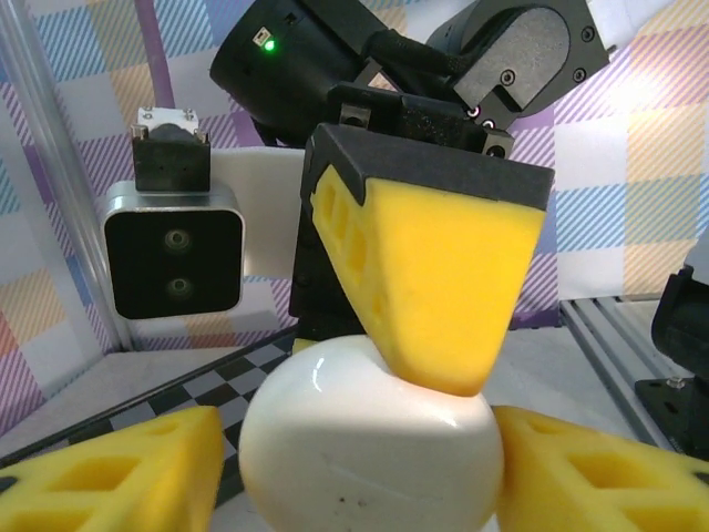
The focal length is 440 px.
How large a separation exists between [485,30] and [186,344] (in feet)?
2.400

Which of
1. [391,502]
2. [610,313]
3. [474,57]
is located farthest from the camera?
[610,313]

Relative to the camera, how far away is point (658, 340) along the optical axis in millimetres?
322

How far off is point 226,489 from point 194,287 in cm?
30.1

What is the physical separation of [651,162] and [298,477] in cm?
66.1

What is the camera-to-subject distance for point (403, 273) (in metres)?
0.073

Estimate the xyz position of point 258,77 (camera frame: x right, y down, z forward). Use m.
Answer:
(-0.039, -0.082, 0.187)

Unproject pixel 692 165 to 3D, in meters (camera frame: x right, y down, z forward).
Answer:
(0.446, -0.132, 0.557)

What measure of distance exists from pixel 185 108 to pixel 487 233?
66.4 centimetres

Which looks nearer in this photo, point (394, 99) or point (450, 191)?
point (450, 191)

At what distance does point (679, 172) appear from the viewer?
0.562 metres

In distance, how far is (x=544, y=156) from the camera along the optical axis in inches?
22.91

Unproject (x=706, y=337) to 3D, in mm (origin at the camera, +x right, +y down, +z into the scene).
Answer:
(237, 46, 285)

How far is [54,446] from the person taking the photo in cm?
43.2

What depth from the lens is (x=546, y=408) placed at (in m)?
0.427

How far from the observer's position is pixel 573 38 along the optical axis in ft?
0.603

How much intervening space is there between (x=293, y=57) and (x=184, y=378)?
437mm

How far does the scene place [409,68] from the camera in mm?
198

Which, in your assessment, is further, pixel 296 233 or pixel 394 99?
pixel 296 233

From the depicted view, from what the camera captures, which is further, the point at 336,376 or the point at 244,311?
the point at 244,311

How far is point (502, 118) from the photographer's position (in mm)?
194

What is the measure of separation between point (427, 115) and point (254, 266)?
8.0 cm

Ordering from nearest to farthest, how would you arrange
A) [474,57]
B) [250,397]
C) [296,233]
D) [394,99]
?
[394,99] → [296,233] → [474,57] → [250,397]
